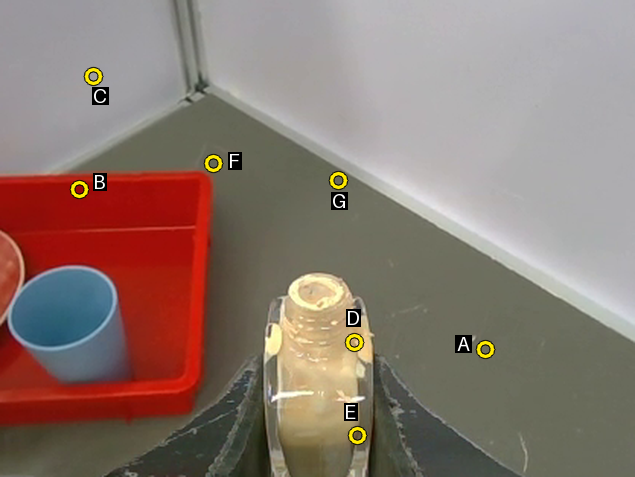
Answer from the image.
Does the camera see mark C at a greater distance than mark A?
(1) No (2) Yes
2

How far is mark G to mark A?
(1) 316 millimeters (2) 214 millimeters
1

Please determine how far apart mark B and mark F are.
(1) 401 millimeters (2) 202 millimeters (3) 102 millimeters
2

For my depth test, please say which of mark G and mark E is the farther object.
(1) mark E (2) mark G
2

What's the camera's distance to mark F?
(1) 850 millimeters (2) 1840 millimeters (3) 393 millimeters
1

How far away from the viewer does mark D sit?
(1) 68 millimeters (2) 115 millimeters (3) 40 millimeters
2

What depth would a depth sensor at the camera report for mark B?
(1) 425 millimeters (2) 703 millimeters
2

